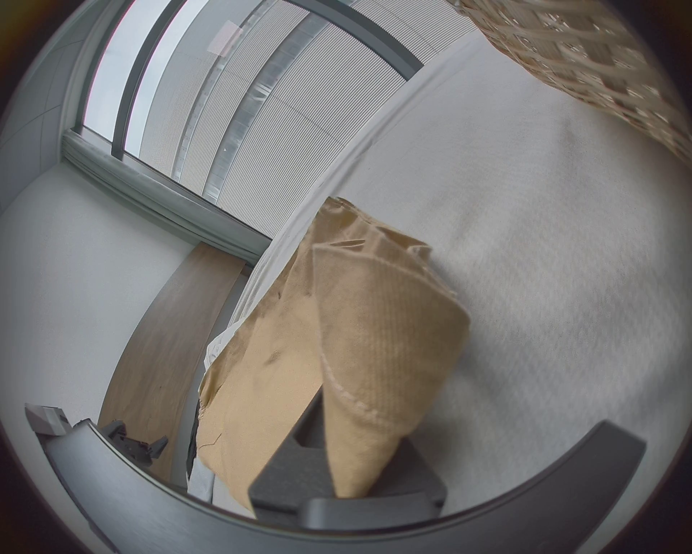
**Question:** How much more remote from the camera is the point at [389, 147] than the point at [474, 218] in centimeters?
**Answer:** Close to 14 cm.

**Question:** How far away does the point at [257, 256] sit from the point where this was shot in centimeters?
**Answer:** 129 cm from the camera.

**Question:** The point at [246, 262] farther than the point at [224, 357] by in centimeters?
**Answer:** Roughly 105 cm farther from the camera.

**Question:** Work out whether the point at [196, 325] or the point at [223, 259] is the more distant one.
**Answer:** The point at [223, 259] lies farther out.

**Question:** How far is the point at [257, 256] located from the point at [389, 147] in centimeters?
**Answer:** Somewhere around 129 cm.

